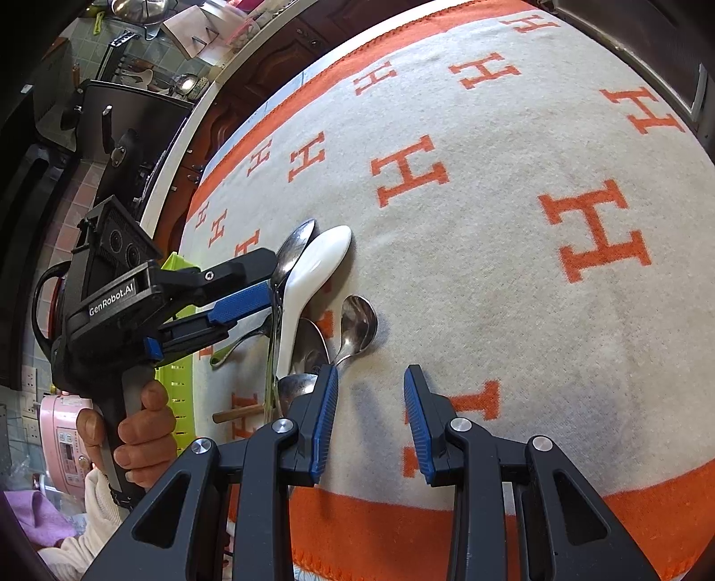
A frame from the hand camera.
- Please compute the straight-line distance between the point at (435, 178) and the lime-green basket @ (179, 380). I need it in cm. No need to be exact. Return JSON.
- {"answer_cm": 34}
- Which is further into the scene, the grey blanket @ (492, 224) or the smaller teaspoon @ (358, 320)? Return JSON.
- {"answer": "smaller teaspoon"}
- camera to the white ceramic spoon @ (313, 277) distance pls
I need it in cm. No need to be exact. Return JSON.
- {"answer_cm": 16}
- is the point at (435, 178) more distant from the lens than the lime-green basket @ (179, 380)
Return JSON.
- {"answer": false}
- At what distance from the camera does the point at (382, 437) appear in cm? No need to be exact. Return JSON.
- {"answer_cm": 13}
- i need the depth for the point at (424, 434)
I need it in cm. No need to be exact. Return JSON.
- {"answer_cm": 8}
